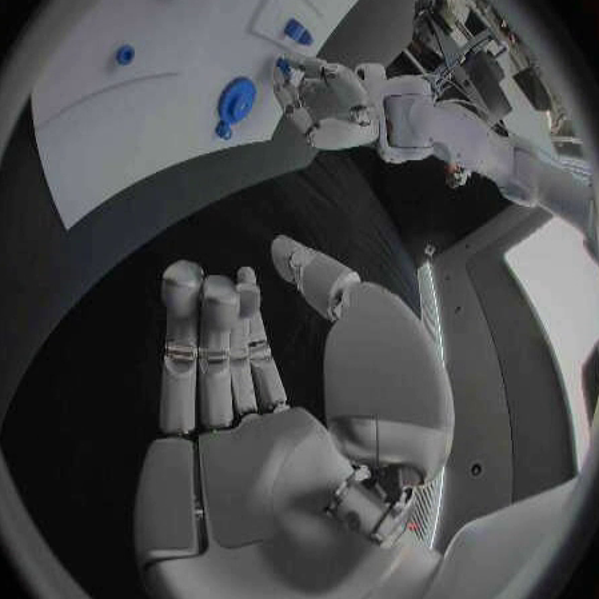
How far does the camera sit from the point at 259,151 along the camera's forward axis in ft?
1.19

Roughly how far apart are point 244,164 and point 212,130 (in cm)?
16.4

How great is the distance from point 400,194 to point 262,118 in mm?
3111

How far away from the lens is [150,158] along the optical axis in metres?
0.14

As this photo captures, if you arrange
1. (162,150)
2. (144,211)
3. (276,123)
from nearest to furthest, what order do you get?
(162,150), (144,211), (276,123)

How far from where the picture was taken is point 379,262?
182.8 centimetres

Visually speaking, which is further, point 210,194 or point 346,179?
point 346,179

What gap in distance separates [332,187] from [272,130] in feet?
5.01

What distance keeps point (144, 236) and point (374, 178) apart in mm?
3150

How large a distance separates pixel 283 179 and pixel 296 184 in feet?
0.45

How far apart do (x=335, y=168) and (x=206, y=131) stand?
2000 millimetres

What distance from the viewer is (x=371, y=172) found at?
8.267 feet

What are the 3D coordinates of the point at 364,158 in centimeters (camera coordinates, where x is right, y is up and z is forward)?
(105.3, 179.5, 241.1)

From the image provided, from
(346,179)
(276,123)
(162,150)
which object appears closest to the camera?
(162,150)

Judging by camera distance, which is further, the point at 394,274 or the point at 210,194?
the point at 394,274

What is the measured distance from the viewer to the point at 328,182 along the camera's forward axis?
164.6 centimetres

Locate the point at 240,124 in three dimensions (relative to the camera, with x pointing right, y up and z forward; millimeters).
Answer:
(-95, 238, 237)

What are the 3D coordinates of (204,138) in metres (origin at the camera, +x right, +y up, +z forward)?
(-0.135, 0.191, 0.198)

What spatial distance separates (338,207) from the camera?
1605mm

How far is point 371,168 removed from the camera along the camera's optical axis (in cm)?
247.9

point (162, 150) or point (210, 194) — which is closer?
point (162, 150)

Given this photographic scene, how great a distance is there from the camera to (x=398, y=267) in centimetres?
217.7

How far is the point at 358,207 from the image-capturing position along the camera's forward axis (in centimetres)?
191.2
